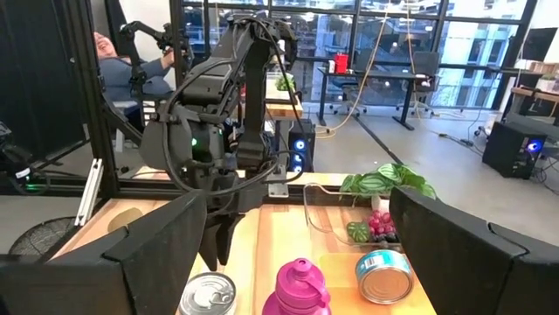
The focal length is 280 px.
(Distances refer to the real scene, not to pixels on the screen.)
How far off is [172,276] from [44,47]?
3.493 m

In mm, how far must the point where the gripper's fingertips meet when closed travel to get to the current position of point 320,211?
608

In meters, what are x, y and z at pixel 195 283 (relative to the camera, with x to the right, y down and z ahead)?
(-0.118, 0.185, 0.406)

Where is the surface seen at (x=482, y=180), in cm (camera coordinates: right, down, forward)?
(209.7, 26.2, 287.5)

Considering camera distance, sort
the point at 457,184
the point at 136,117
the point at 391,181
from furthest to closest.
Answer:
the point at 457,184 → the point at 136,117 → the point at 391,181

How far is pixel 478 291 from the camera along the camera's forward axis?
0.067 m

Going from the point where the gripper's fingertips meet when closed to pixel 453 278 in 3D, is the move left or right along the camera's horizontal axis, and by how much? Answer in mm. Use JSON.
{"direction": "right", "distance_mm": 36}

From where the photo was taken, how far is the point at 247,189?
0.381 m

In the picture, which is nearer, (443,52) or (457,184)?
(457,184)

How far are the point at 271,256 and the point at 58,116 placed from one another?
3245mm

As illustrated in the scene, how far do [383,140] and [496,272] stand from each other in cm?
403.9

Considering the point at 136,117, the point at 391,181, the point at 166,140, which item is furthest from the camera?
the point at 136,117

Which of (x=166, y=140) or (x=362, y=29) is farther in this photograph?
(x=362, y=29)

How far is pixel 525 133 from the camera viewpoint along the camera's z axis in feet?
9.111

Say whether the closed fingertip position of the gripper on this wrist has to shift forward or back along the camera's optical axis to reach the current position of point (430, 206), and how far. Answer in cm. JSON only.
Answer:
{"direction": "back", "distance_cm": 2.2}

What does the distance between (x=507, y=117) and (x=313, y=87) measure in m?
2.476

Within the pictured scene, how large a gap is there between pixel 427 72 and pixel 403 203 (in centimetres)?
493.5

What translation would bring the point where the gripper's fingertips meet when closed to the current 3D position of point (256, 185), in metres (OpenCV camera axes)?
(-0.040, 0.023, 0.289)

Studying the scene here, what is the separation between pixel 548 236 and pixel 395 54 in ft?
10.158

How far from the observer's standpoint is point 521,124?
2.999m

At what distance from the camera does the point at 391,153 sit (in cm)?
342.5

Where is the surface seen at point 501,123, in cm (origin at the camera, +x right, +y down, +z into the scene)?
(244.7, -33.9, 306.3)

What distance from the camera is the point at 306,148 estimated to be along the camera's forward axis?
2.486 meters

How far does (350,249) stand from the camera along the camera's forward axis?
0.573 meters

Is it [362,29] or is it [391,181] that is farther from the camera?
[362,29]

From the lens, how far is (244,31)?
0.471m

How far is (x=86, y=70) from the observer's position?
0.586m
